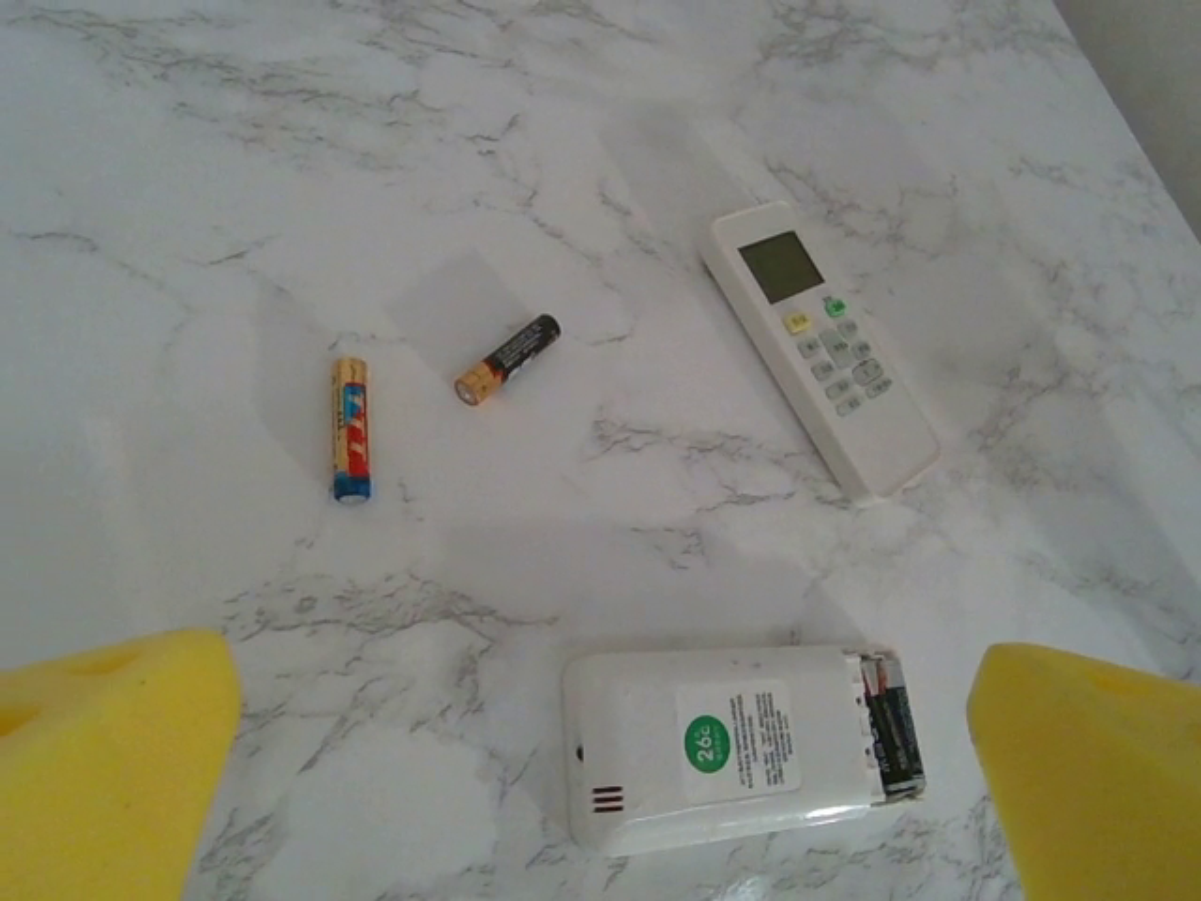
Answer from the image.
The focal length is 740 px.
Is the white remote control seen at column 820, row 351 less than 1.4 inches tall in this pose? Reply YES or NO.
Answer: YES
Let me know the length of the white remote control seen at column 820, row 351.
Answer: 5.1 inches
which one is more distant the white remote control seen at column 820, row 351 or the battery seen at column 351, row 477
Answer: the white remote control
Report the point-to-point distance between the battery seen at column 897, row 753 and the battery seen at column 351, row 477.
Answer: 7.7 inches
